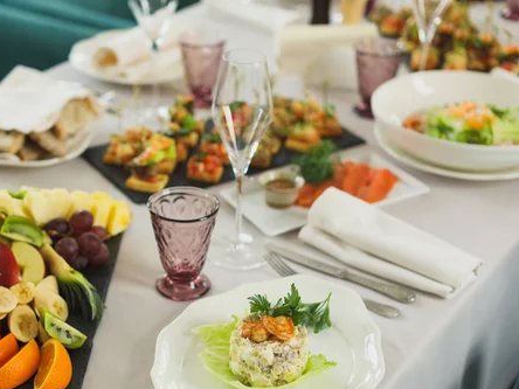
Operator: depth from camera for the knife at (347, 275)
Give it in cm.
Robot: 140.3 centimetres
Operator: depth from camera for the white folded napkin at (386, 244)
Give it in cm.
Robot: 141.3 centimetres
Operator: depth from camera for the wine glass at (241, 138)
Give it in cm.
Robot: 140.6 centimetres
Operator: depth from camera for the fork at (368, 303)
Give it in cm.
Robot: 134.7 centimetres
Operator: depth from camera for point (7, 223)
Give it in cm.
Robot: 138.2 centimetres
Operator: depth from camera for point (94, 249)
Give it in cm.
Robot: 141.2 centimetres
